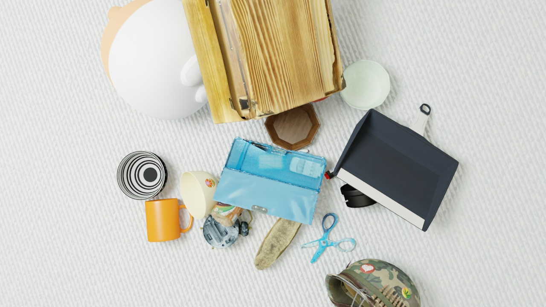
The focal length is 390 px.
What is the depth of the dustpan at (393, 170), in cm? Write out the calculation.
Edge pixels: (350, 136), (446, 192)
Physical size across the line of sight ≈ 25.0 cm
Size in pixels = √((446 - 350)² + (192 - 136)²) = 111 px
Distance from the camera = focal length × physical size / size in pixels = 390 × 25.0 / 111 = 87.8 cm
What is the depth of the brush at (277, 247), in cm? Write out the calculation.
Edge pixels: (291, 220), (257, 269)
Physical size across the line of sight ≈ 14.4 cm
Size in pixels = √((291 - 257)² + (269 - 220)²) = 60 px
Distance from the camera = focal length × physical size / size in pixels = 390 × 14.4 / 60 = 93.6 cm
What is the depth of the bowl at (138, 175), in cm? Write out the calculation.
Edge pixels: (116, 175), (167, 175)
Physical size across the line of sight ≈ 12.6 cm
Size in pixels = 167 - 116 = 51 px
Distance from the camera = focal length × physical size / size in pixels = 390 × 12.6 / 51 = 96.4 cm
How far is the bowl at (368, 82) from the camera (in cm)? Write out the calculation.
Edge pixels: (340, 91), (390, 91)
Physical size across the line of sight ≈ 11.7 cm
Size in pixels = 390 - 340 = 50 px
Distance from the camera = focal length × physical size / size in pixels = 390 × 11.7 / 50 = 91.3 cm
